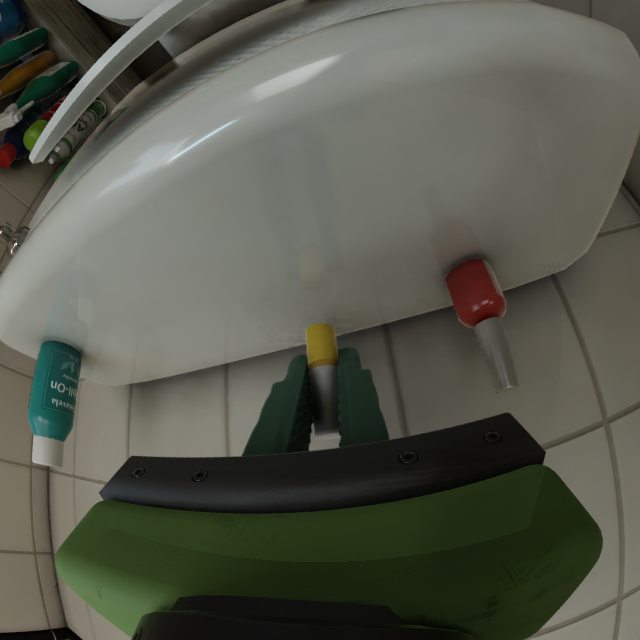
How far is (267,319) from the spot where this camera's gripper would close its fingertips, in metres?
0.05

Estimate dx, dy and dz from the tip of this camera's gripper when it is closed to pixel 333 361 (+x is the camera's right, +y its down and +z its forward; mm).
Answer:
(3, -8, -22)

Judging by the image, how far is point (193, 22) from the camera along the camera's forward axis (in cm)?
30.5

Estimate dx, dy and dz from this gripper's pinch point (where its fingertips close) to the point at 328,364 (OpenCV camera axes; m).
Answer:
(0.000, -0.007, -0.024)

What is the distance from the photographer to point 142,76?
0.62 metres

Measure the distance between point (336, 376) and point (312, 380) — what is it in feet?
0.04

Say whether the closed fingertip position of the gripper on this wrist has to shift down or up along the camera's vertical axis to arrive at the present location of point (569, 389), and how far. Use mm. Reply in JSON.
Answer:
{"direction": "down", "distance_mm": 20}

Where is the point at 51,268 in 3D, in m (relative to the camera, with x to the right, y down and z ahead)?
(-0.143, -0.027, 0.119)

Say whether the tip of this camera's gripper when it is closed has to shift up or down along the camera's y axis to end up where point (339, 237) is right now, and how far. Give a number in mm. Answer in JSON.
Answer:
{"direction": "up", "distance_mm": 67}

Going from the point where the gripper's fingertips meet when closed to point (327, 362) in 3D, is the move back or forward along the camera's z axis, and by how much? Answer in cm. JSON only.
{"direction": "back", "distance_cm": 2.4}

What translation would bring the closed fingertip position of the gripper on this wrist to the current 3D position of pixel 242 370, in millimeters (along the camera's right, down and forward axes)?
(-75, 16, 90)

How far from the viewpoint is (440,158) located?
9.9cm

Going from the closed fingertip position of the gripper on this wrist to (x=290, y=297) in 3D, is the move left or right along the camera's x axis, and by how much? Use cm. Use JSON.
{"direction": "left", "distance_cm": 2.1}

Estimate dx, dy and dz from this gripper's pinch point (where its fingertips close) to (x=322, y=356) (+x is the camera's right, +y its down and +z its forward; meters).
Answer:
(-0.003, -0.011, -0.022)

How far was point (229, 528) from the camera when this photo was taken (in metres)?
0.05

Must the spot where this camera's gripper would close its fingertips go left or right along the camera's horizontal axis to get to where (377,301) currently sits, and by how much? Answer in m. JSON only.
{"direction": "right", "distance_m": 0.032}

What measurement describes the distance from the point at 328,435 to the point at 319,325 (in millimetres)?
61

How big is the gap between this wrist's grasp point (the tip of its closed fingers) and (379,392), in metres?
0.06

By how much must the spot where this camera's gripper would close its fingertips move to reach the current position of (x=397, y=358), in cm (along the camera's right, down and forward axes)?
(5.5, -0.1, 4.4)
